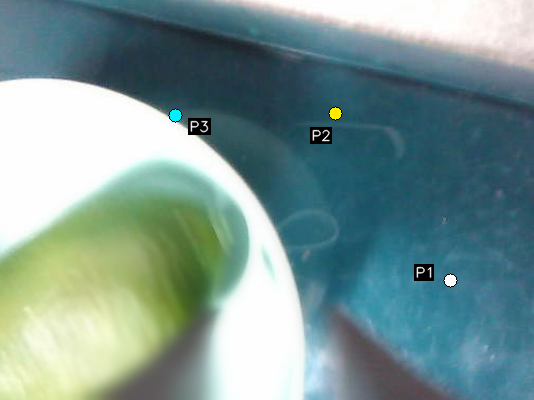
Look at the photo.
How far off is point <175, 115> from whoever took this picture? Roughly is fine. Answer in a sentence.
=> It's about 160 mm away.
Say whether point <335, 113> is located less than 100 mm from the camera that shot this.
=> No
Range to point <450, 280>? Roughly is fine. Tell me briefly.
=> 152 mm from the camera.
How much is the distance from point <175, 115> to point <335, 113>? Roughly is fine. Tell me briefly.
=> Just about 53 mm.
